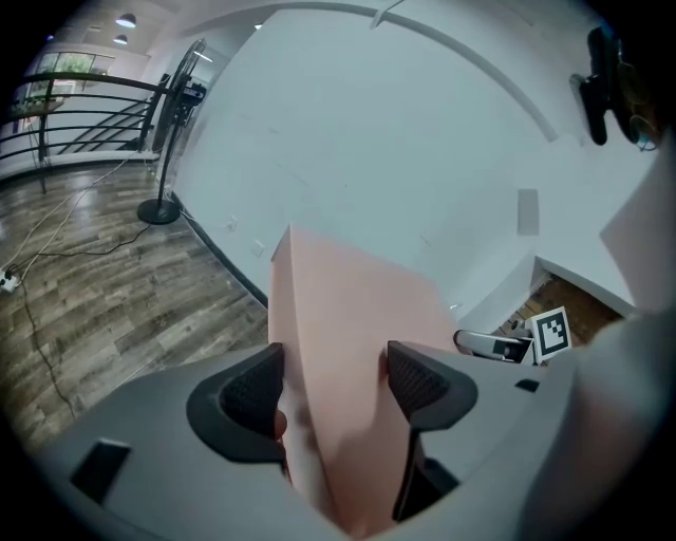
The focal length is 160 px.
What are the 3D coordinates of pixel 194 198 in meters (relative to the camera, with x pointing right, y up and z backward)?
(-1.201, 0.600, -1.028)

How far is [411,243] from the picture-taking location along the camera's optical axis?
73.6 centimetres

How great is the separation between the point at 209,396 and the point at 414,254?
0.839 metres

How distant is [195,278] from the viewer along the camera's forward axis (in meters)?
0.915

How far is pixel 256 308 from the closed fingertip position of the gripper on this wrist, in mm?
1188

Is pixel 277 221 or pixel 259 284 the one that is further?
pixel 259 284

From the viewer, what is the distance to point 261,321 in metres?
1.057

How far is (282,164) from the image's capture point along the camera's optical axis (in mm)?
776

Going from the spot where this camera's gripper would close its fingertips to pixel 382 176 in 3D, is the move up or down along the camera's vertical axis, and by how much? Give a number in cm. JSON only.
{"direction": "up", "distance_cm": 48.6}

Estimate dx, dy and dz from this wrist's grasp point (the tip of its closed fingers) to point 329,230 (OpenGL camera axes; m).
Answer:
(-0.048, 0.253, -0.719)

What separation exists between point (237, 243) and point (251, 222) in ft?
0.724

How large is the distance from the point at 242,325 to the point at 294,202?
0.851 meters

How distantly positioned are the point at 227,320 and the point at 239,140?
1193 mm

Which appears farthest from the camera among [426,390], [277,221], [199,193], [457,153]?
[199,193]

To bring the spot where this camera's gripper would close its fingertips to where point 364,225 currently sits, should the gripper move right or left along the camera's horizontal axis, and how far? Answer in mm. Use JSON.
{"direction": "right", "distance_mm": 133}

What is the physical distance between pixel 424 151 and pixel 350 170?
0.364 m

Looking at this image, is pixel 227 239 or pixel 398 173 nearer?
pixel 398 173

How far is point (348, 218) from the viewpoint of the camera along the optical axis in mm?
782

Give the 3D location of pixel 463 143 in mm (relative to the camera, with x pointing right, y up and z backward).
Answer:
(595, 591, -515)

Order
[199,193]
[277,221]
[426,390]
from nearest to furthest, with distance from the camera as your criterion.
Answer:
1. [426,390]
2. [277,221]
3. [199,193]

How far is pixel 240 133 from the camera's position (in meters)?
0.768

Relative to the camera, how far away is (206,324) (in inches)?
30.92

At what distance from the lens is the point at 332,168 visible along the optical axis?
0.724m

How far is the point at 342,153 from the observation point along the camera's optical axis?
687mm

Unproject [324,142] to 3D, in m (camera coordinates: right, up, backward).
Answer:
(-0.059, 0.643, -0.686)

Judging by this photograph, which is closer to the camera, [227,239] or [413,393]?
[413,393]

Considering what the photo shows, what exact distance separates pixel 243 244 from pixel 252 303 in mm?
443
